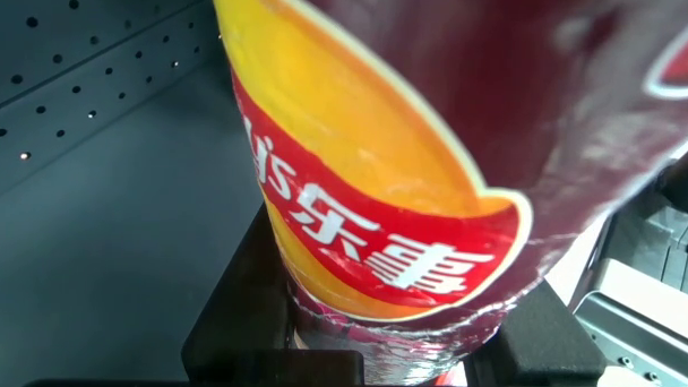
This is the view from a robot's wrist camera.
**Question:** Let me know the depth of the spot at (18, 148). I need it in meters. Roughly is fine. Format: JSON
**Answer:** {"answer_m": 0.23}

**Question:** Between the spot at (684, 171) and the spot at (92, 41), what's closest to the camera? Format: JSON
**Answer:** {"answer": "spot at (92, 41)"}

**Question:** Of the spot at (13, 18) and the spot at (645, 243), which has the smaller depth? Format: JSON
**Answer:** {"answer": "spot at (13, 18)"}

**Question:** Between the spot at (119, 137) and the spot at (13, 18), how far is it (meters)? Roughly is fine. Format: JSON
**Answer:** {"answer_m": 0.10}

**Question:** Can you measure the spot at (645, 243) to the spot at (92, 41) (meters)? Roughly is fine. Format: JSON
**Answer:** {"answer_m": 0.57}

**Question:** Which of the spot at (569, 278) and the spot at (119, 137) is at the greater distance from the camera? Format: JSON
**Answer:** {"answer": "spot at (569, 278)"}

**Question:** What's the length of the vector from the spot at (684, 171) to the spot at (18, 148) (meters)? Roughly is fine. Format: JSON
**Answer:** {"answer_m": 0.64}

